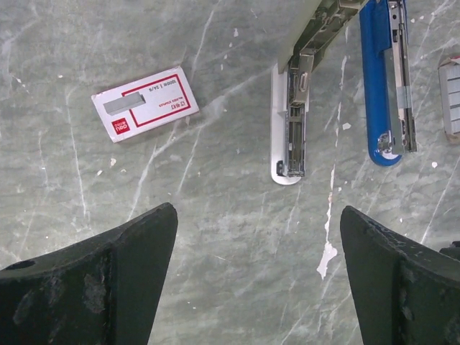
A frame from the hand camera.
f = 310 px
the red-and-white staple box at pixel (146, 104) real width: 3.6 cm
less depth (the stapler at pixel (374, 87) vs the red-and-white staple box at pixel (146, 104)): The red-and-white staple box
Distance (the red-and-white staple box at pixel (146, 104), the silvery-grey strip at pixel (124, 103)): 1.6 cm
